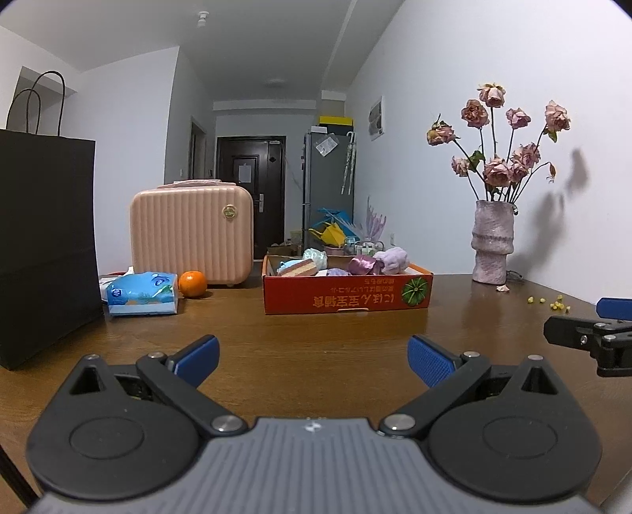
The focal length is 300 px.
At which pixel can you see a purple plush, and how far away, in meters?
[391,258], 0.567 meters

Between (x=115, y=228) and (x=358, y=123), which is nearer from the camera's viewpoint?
(x=115, y=228)

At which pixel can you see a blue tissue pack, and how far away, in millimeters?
[142, 297], 452 millimeters

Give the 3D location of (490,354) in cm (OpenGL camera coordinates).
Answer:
(24.9, -12.7, -35.2)

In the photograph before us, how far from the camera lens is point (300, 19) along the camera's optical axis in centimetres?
196.7

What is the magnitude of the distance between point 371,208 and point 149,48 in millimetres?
2890

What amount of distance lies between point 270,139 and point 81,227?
184.36 inches

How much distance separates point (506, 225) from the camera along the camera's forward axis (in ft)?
2.275

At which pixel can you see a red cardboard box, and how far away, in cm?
(347, 295), 52.4 cm

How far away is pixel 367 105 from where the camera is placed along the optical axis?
2.565 m

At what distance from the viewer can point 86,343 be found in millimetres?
337

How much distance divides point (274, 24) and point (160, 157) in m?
1.675

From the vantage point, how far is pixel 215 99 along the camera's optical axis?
155.96 inches

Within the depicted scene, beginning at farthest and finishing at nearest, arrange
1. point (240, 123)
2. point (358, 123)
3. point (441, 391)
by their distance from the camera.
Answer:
point (240, 123) > point (358, 123) > point (441, 391)

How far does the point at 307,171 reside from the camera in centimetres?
310.2

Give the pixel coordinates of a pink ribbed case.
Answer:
(192, 232)

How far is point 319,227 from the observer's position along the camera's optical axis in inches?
119.55

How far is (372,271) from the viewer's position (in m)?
0.591

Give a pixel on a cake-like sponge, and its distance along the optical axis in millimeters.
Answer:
(301, 268), 554 millimeters

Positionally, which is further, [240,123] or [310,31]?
[240,123]

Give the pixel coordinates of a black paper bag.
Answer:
(46,240)

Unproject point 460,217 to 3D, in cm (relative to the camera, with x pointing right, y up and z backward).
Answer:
(67.5, 21.8, -123.9)

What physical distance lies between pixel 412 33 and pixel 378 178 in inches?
49.61
